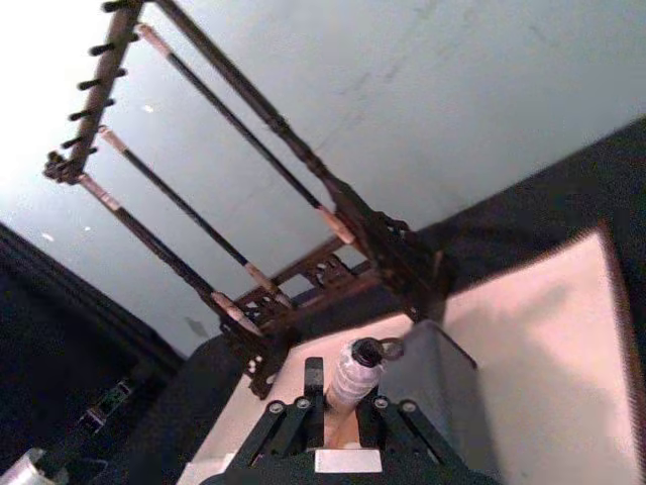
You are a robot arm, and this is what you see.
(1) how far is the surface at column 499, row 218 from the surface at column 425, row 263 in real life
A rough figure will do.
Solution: That's roughly 3in.
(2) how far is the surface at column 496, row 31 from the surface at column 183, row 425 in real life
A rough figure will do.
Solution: That's roughly 27in.
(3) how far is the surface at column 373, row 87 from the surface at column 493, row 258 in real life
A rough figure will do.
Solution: That's roughly 8in.
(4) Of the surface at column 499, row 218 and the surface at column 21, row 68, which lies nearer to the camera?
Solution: The surface at column 499, row 218 is the nearer one.
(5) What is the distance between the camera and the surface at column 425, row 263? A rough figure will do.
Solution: Around 14in.
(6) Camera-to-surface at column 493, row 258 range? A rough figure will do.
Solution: Roughly 13in from the viewpoint.
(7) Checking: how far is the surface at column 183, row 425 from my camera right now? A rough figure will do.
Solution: It's about 25in away.
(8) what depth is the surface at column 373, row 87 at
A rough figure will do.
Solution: Around 16in.
